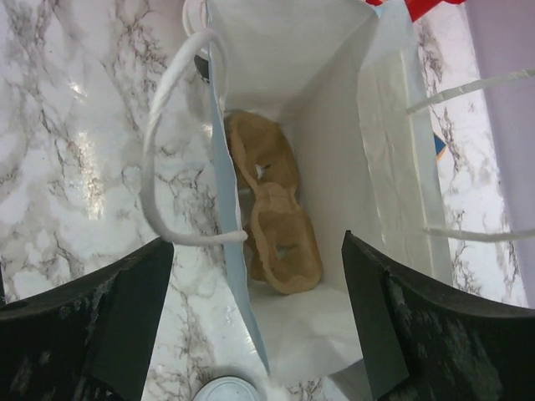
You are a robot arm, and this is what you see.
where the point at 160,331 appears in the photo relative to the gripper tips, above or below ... below
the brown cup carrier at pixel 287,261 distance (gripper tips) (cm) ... 25.9
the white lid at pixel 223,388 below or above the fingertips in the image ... below
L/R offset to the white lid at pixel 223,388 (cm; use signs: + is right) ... -5.1
